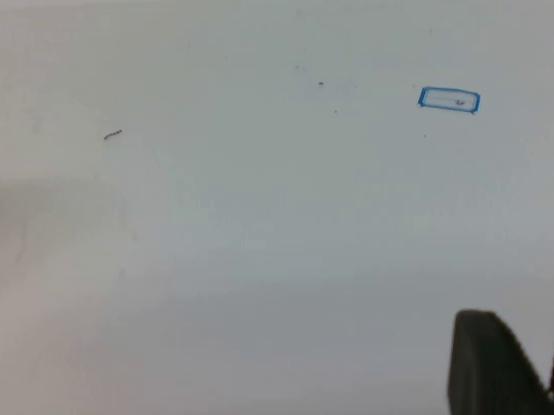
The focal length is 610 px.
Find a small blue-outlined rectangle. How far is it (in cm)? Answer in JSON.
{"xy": [454, 99], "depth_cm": 42.3}
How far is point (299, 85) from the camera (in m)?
0.45
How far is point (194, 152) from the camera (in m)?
0.40
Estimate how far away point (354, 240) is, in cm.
34.4
